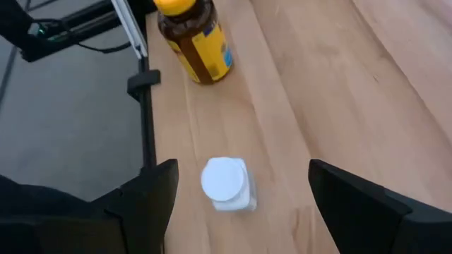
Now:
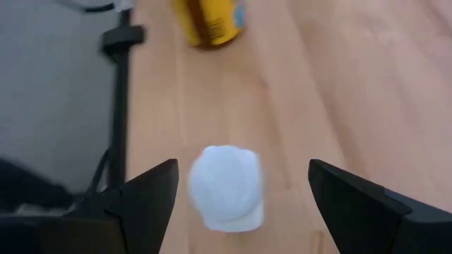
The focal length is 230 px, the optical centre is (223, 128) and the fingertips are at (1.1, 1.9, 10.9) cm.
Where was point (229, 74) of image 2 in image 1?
[225, 102]
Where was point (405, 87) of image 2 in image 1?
[354, 101]
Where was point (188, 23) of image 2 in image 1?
[191, 69]
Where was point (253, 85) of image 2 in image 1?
[244, 108]
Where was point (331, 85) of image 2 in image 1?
[300, 102]
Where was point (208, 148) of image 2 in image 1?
[212, 159]
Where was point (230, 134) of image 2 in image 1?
[230, 146]
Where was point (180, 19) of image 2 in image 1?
[185, 66]
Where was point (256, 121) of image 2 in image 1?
[248, 135]
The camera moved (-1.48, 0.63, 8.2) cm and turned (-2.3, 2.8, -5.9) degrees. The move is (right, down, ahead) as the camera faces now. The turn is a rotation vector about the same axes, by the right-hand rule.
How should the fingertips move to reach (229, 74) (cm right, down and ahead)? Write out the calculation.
Match in image 1: (225, 102)
Lens distortion: small
Without the rotation = (225, 102) rotated by (2.3, -2.8, 5.9) degrees = (217, 92)
Parallax in y = 92 − 74 = 18 px
Pixels from centre = 92 − 128 = -36 px
Depth = (focal length × move down − pixels from centre × move ahead) / parallax = (230 × 0.63 − (-36) × 8.2) / 18 = (144.9 − (-295.2)) / 18 = 440.1 / 18 = 24.5 cm
Right of the camera = (x − centre x) × depth / focal length = (229 − 223) × 24.5 / 230 = 0.6 cm
Down from the camera = (y − centre y) × depth / focal length = (74 − 128) × 24.5 / 230 = -5.8 cm
Offset = (right, down, depth) − fingertips = (0.6, -5.8, 24.5) − (1.1, 1.9, 10.9) = (-0.5, -7.7, 13.6) cm
Between the fingers? no
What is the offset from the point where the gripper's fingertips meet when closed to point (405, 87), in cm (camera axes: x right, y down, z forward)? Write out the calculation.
Match in image 1: (354, 101)
Lens distortion: small
Without the rotation = (354, 101) rotated by (2.3, -2.8, 5.9) degrees = (343, 105)
Parallax in x = 343 − 405 = -62 px
Pixels from centre = 343 − 223 = 120 px
Depth = (focal length × move right − pixels from centre × move ahead) / parallax = (230 × (-1.48) − 120 × 8.2) / (-62) = (-340.4 − 984) / (-62) = -1324.4 / (-62) = 21.4 cm
Right of the camera = (x − centre x) × depth / focal length = (405 − 223) × 21.4 / 230 = 16.9 cm
Down from the camera = (y − centre y) × depth / focal length = (87 − 128) × 21.4 / 230 = -3.8 cm
Offset = (right, down, depth) − fingertips = (16.9, -3.8, 21.4) − (1.1, 1.9, 10.9) = (15.8, -5.7, 10.5) cm
Between the fingers? no
